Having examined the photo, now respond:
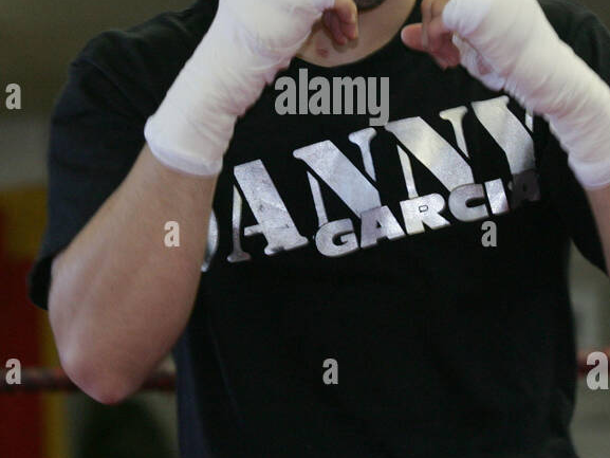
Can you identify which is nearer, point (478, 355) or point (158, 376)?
point (478, 355)

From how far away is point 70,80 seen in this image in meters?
1.33

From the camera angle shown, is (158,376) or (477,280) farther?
(158,376)

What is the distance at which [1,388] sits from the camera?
1.93 meters

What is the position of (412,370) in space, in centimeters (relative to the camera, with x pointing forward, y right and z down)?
(122, 8, 11)

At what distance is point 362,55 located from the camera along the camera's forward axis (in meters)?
1.32

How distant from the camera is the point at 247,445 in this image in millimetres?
1226

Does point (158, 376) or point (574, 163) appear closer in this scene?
point (574, 163)

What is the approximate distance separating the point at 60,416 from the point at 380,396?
4.29m

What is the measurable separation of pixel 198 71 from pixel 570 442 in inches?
17.2

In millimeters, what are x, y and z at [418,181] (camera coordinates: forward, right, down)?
(1264, 92, -39)

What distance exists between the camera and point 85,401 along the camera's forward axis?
5.47 m

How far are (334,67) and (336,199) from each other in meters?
0.12

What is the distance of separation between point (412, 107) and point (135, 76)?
24 centimetres

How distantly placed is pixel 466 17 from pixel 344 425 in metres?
0.33

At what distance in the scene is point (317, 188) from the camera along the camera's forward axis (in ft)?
4.17

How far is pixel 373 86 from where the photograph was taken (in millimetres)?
1306

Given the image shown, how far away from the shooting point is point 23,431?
5.37 metres

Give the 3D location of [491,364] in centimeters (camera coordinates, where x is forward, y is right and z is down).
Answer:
(123, 15, 11)

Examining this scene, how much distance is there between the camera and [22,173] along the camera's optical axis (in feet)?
18.9

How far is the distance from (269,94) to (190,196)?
16cm
